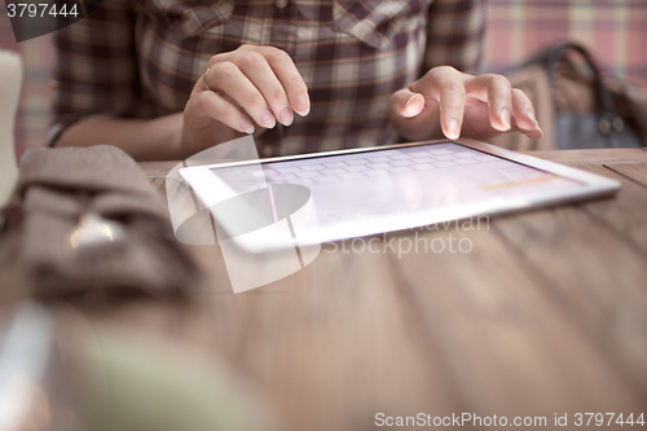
In this image, the point at 564,194 is behind the point at 269,325 by roughly 3.2 in.
In this image, the point at 487,258 is behind the point at 236,328 by roughly 1.4 in.
From the lens, the tablet screen near 404,181 is about 11.2 in away.
